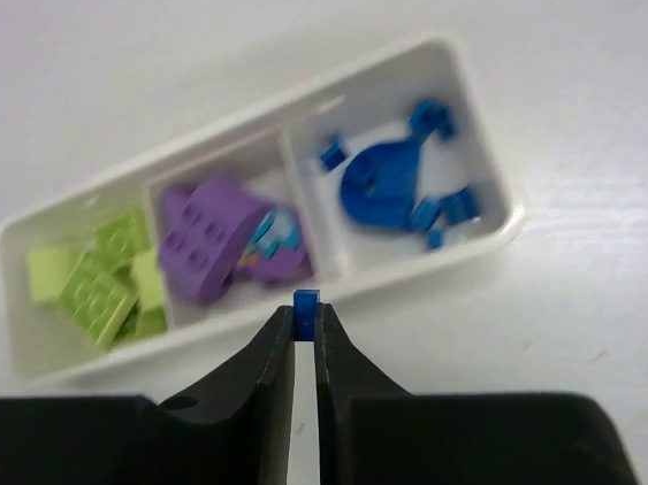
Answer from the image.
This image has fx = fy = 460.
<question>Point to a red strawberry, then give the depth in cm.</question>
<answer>No red strawberry in this image</answer>
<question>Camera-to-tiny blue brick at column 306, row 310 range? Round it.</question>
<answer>14 cm</answer>
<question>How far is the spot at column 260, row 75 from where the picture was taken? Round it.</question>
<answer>29 cm</answer>
